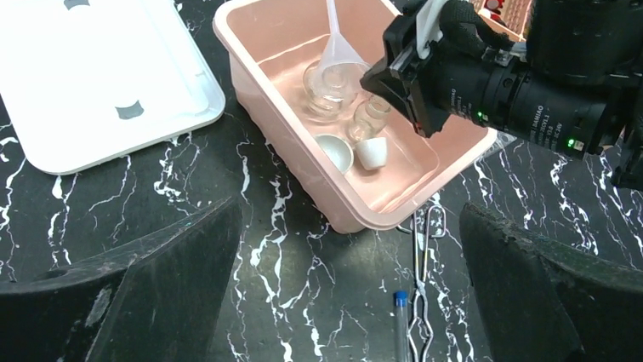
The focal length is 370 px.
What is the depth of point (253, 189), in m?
0.459
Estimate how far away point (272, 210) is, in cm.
45.5
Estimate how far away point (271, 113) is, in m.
0.416
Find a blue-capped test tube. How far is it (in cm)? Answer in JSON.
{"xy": [399, 295], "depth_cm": 45.1}
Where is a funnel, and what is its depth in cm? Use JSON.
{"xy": [334, 81], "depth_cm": 48.0}
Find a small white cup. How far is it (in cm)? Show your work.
Position in the image: (372, 149)
Endpoints: (357, 156), (387, 152)
Size in the image = √((387 - 357)² + (156 - 152)²) = 30 px
Real size ≈ 4.1 cm
Distance = focal length · real size / size in the image = 370 · 4.1 / 30 = 50.6 cm
